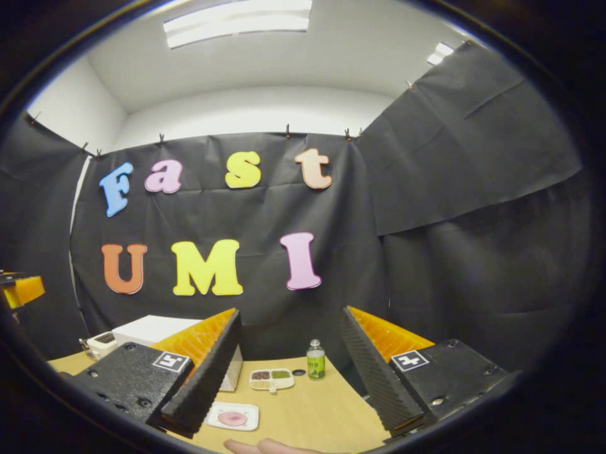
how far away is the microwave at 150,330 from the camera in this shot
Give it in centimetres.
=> 47 cm
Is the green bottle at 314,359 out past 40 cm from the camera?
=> yes
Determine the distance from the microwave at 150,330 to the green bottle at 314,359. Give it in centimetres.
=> 59 cm
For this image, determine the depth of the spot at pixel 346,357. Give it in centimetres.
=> 83 cm
